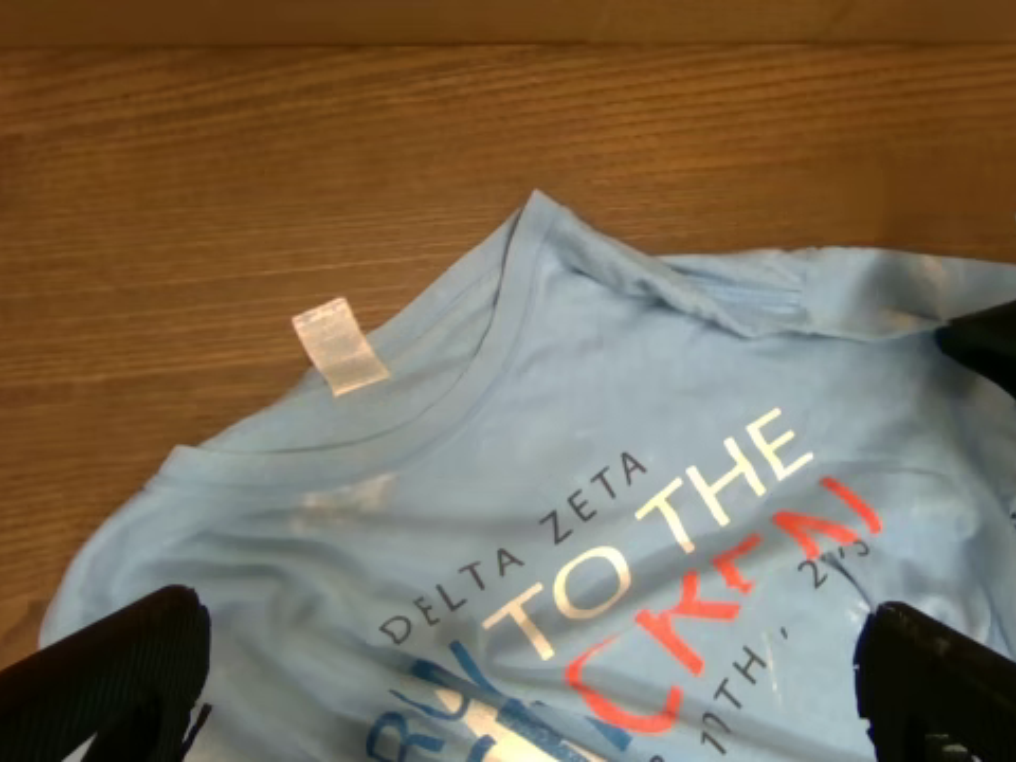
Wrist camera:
### Length of the small white rectangular label at pixel (327, 327)? In millimetres, please. Answer in JSON.
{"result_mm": 44}

### How much jaw opening does the small white rectangular label at pixel (327, 327) require? In millimetres, please. Answer in JSON.
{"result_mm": 25}

### What is the distance between the fabric at pixel (542, 553) and the small white rectangular label at pixel (327, 327), measured point to point? In millimetres, please. Answer in JSON.
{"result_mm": 147}

